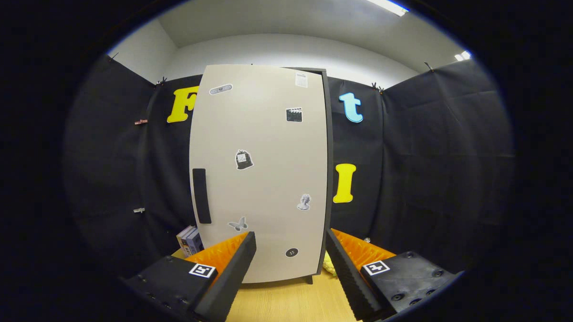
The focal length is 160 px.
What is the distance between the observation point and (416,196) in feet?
2.516

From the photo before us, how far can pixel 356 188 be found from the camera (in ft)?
3.634

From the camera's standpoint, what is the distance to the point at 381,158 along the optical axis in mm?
1128

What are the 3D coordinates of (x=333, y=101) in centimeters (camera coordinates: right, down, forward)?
(35.1, -51.6, 106.5)

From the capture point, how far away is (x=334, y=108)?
3.496 feet

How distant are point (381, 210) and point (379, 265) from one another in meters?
1.317

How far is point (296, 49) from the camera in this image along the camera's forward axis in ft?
3.458

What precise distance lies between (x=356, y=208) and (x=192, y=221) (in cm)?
123.0

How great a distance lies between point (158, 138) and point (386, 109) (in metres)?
1.797

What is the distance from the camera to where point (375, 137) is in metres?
1.121

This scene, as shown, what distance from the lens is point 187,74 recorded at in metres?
0.895

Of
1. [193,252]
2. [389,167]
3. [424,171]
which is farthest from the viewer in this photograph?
[389,167]

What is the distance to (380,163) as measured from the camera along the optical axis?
1125 mm

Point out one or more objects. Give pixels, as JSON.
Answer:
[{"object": "black vertical handle", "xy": [202, 195]}, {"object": "wooden tabletop", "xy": [286, 303]}, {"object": "tall beige shoe cabinet", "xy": [262, 170]}]

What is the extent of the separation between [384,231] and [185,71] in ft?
7.442

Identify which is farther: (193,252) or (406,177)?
(406,177)

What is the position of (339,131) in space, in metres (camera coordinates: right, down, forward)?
(0.385, -0.249, 1.081)

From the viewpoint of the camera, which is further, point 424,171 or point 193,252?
point 424,171
